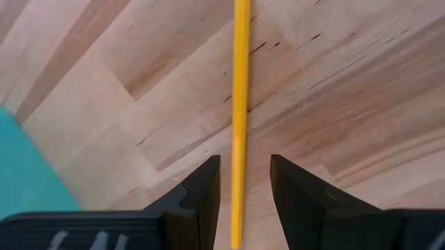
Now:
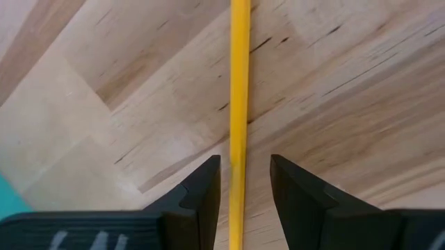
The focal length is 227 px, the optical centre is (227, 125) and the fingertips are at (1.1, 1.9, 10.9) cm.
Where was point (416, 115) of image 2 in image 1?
[383, 106]
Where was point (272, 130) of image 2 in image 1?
[267, 118]
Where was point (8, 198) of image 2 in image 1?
[46, 176]
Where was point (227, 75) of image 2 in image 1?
[231, 72]
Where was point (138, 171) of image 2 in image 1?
[155, 152]
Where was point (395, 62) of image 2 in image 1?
[365, 63]
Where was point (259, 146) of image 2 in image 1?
[257, 132]
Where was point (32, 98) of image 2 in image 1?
[71, 91]
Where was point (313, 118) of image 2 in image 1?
[300, 108]
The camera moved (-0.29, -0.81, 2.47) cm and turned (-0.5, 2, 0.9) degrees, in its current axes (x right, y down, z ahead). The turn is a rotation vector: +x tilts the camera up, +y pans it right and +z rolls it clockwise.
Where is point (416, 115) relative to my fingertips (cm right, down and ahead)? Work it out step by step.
In image 1: (383, 106)
Lens distortion: small
With the camera's turn undone = (383, 106) rotated by (0.5, -2, -0.9) degrees = (371, 102)
Parallax in x = 371 − 416 = -45 px
Pixels from centre = 371 − 227 = 144 px
Depth = (focal length × move right − pixels from centre × move ahead) / parallax = (227 × (-0.29) − 144 × 2.47) / (-45) = (-65.83 − 355.68) / (-45) = -421.51 / (-45) = 9.4 cm
Right of the camera = (x − centre x) × depth / focal length = (416 − 227) × 9.4 / 227 = 7.8 cm
Down from the camera = (y − centre y) × depth / focal length = (115 − 125) × 9.4 / 227 = -0.4 cm
From the fingertips = (right, down, depth) − fingertips = (7.8, -0.4, 9.4) − (1.1, 1.9, 10.9) = (6.7, -2.3, -1.5) cm
Between the fingers? no
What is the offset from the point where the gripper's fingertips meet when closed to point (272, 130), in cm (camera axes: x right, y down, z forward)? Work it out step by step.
In image 1: (267, 118)
Lens distortion: small
With the camera's turn undone = (267, 118) rotated by (0.5, -2, -0.9) degrees = (259, 115)
Parallax in y = 115 − 130 = -15 px
Pixels from centre = 115 − 125 = -10 px
Depth = (focal length × move down − pixels from centre × move ahead) / parallax = (227 × (-0.81) − (-10) × 2.47) / (-15) = (-183.87 − (-24.7)) / (-15) = -159.17 / (-15) = 10.6 cm
Right of the camera = (x − centre x) × depth / focal length = (272 − 227) × 10.6 / 227 = 2.1 cm
Down from the camera = (y − centre y) × depth / focal length = (130 − 125) × 10.6 / 227 = 0.2 cm
From the fingertips = (right, down, depth) − fingertips = (2.1, 0.2, 10.6) − (1.1, 1.9, 10.9) = (1.0, -1.7, -0.3) cm
Between the fingers? maybe
